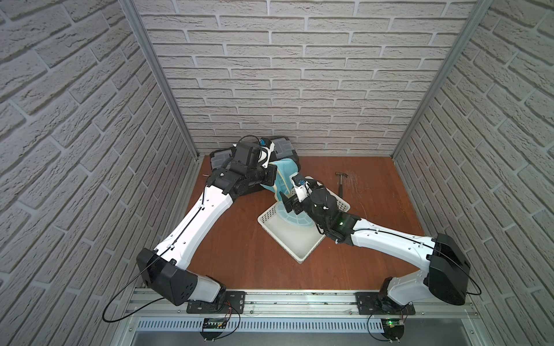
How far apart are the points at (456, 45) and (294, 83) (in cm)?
63.2
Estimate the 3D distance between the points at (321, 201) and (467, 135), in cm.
65.0
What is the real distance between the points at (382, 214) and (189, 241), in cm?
87.1
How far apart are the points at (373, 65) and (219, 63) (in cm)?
64.3
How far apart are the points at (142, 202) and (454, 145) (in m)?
1.246
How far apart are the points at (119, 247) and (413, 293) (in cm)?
90.5
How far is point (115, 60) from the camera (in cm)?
66.7
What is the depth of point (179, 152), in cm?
109.6
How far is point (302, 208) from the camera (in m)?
0.675
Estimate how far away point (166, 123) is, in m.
0.967
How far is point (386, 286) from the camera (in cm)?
67.0
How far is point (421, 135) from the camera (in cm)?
103.1
